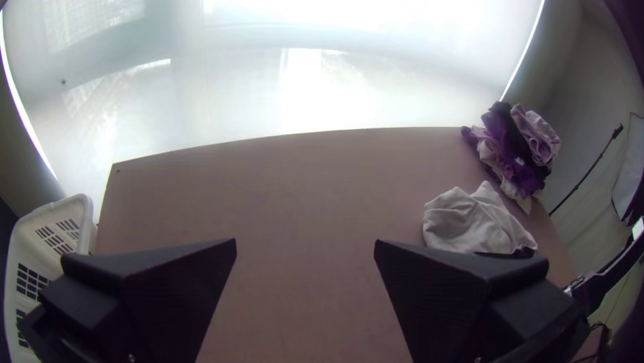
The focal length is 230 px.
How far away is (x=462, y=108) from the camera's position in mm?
837

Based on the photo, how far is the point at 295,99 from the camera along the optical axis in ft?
1.868

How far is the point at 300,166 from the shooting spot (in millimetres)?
442

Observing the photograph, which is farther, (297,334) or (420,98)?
(420,98)

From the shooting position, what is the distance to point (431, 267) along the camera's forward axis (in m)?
0.065

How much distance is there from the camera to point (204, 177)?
38.2 centimetres

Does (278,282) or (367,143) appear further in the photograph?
(367,143)

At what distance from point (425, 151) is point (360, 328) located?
45.1 cm

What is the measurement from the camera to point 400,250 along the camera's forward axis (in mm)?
85

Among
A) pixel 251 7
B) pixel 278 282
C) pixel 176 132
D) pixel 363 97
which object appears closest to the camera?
pixel 278 282

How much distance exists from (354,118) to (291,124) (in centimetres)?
19.5

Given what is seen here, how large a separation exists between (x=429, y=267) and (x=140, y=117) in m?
0.618

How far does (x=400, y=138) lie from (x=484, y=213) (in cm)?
28.1

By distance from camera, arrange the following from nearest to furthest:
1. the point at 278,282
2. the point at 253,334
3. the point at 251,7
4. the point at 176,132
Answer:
the point at 253,334 < the point at 278,282 < the point at 251,7 < the point at 176,132

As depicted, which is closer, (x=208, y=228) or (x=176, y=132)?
(x=208, y=228)

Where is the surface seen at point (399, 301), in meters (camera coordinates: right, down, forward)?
(0.032, 0.048, 0.082)

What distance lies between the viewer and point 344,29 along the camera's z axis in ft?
1.546

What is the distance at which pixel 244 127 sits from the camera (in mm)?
569

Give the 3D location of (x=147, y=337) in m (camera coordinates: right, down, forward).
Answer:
(-0.046, 0.042, 0.039)

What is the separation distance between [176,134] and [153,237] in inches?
12.42

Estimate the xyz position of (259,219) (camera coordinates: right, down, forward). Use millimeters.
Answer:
(-98, 59, 354)

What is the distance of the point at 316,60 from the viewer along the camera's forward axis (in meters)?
0.510

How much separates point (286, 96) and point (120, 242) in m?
0.485
